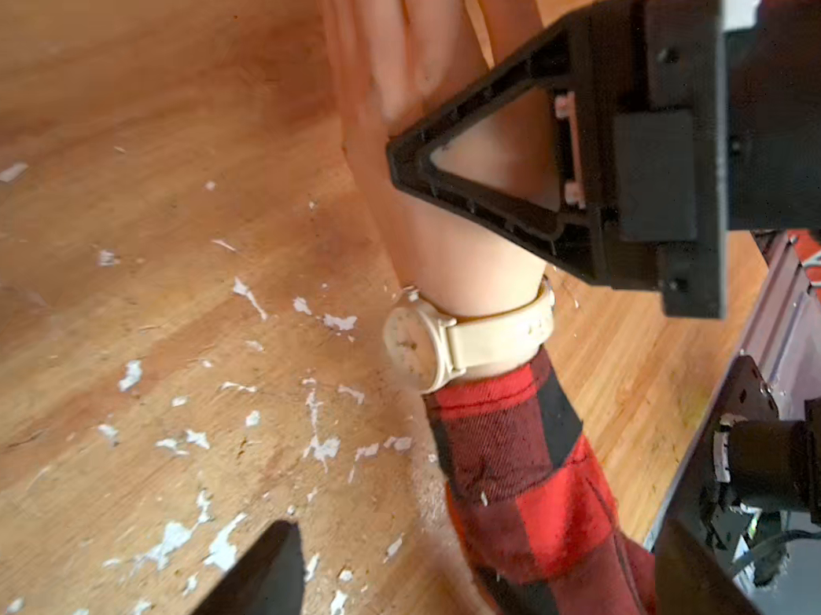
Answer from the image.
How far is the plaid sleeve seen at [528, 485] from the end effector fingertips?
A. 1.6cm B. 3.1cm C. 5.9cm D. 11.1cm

D. 11.1cm

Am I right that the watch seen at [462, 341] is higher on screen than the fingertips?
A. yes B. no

A. yes

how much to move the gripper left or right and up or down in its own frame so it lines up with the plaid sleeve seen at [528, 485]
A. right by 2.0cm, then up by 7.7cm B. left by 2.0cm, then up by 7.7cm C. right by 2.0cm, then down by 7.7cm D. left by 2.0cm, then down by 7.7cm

C. right by 2.0cm, then down by 7.7cm

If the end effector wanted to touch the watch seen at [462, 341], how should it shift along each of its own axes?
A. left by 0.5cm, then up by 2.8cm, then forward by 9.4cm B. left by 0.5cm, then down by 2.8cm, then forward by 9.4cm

B. left by 0.5cm, then down by 2.8cm, then forward by 9.4cm

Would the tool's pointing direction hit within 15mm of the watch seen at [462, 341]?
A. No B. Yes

A. No

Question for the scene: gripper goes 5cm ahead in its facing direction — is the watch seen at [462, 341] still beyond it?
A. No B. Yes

B. Yes

